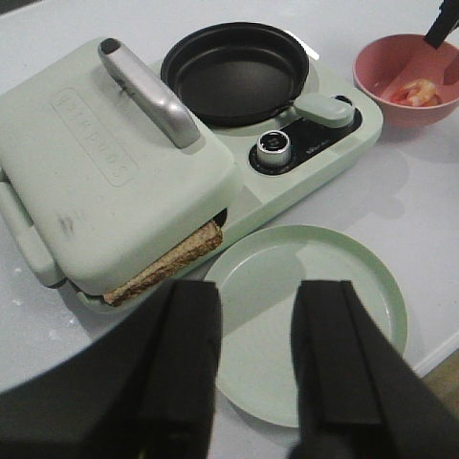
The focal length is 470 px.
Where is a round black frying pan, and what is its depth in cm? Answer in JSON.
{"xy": [237, 74], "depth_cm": 55.4}
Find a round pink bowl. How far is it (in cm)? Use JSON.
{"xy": [380, 62], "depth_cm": 58.5}
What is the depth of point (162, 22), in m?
0.72
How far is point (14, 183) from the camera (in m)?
0.42
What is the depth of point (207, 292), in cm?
11.2
